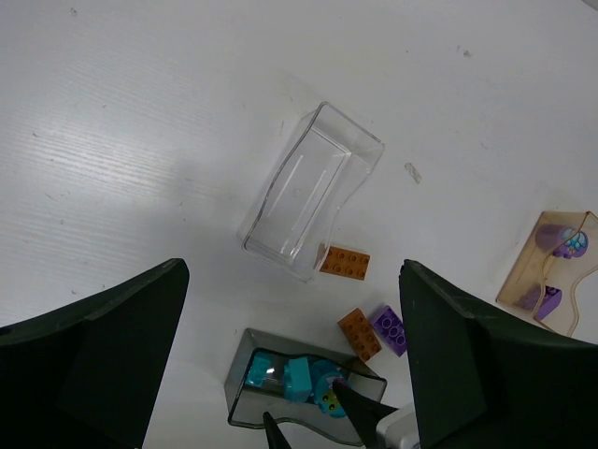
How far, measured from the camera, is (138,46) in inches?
13.60

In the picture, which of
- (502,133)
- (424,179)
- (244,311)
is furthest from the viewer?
(502,133)

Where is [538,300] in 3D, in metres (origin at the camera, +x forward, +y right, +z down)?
(0.463, 0.305, 0.093)

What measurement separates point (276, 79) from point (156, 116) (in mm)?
129

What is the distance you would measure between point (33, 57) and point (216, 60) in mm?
160

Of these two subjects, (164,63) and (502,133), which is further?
(502,133)

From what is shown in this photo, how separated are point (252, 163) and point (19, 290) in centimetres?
25.2

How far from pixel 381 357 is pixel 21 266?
0.409 meters

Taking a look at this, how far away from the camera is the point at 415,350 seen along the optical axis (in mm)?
120

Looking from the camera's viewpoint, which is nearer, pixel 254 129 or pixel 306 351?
pixel 254 129

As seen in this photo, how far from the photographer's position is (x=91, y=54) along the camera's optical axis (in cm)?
33.4

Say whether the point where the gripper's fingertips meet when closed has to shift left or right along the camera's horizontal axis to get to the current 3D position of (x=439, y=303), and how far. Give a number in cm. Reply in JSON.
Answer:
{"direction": "right", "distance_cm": 4.4}

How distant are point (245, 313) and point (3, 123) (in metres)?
0.288

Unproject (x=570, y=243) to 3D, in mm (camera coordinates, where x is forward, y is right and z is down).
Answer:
(507, 379, 22)

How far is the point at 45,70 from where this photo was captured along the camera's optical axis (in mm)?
325

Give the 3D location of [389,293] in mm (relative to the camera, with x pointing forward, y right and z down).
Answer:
(463, 114, 82)

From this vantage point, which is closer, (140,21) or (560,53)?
(140,21)

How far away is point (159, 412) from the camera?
39.0 cm

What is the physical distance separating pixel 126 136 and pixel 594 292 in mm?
711

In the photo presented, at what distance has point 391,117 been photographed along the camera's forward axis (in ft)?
1.435

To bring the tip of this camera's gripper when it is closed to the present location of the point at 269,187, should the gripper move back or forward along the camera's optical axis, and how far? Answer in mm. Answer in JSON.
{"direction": "forward", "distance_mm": 250}

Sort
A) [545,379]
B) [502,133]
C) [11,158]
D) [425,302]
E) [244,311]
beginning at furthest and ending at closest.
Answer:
[502,133] > [244,311] > [11,158] > [425,302] > [545,379]

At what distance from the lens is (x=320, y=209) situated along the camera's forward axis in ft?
1.383

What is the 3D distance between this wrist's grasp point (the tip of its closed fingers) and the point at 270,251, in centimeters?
26.1

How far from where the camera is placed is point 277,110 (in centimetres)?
39.4

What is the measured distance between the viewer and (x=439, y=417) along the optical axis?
9.8cm

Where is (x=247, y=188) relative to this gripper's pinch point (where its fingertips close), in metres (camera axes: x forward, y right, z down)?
(0.243, -0.049, -0.059)
